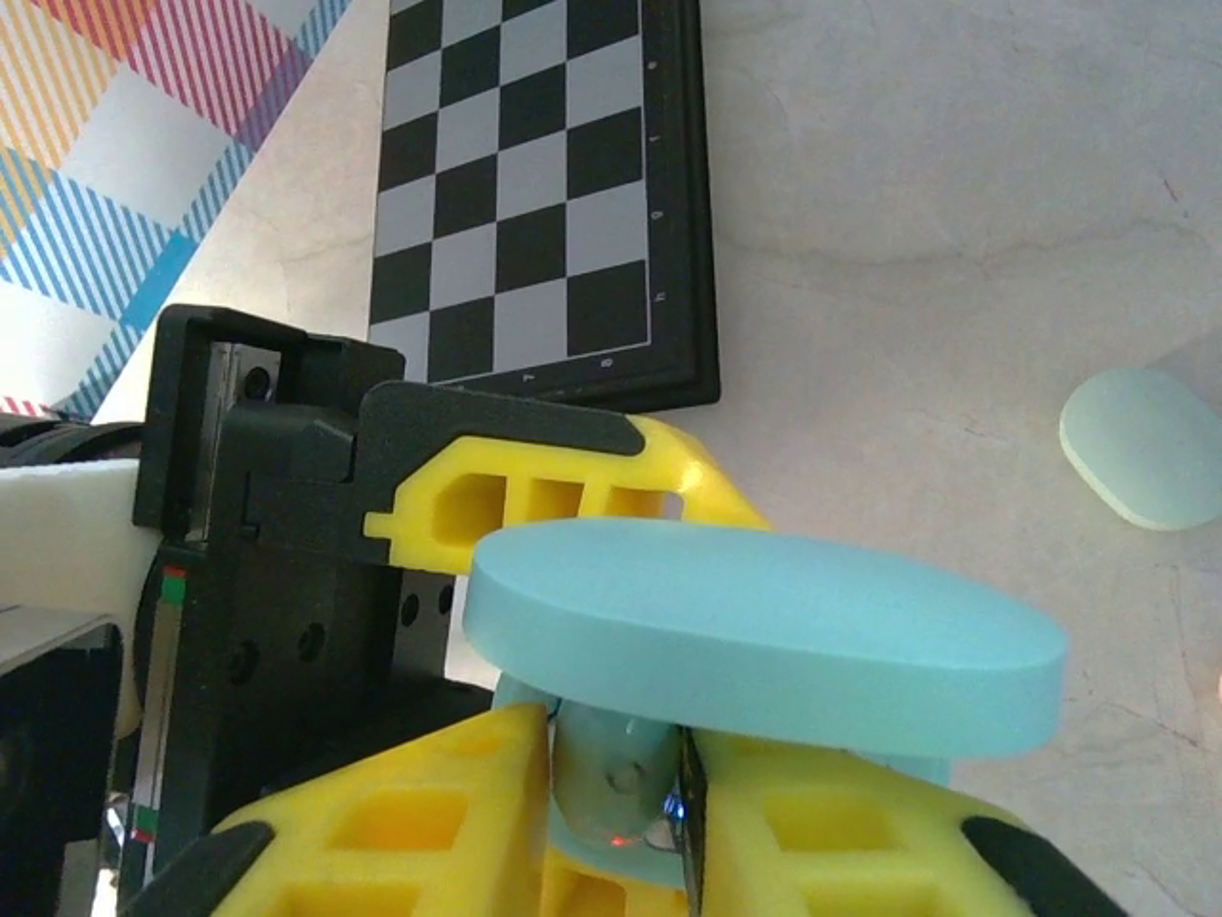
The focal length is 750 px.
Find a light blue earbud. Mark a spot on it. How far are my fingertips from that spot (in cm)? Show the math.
Where the fingertips would meet: at (614, 744), depth ≈ 9.3 cm
Light blue earbud: at (613, 759), depth ≈ 8.3 cm
Ahead = object depth - fingertip depth = 8.3 - 9.3 = -1.0 cm
Right of the fingertips ≈ 0.0 cm
Down from the fingertips ≈ -0.2 cm
Total distance = sqrt(ahead^2 + right^2 + down^2) = sqrt((-1.0)^2 + 0.0^2 + (-0.2)^2) = 1.0 cm
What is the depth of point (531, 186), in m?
0.369
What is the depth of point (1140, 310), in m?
0.281
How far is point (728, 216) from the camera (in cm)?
36.5
